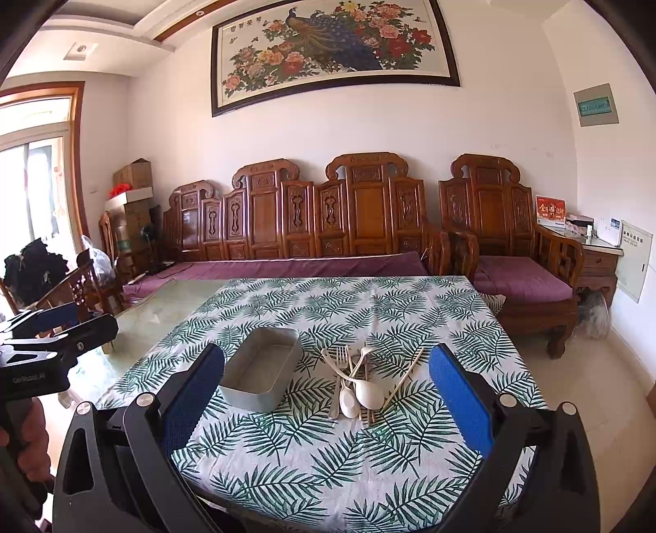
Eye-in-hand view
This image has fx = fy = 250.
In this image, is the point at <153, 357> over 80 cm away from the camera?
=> No.
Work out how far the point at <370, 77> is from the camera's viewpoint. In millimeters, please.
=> 1256 mm.
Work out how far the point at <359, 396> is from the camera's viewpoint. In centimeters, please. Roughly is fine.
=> 40 cm.
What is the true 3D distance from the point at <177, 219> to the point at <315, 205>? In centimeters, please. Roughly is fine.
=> 124 cm.
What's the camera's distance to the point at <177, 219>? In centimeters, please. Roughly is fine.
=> 187 cm.
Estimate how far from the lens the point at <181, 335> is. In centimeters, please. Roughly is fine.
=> 67 cm.
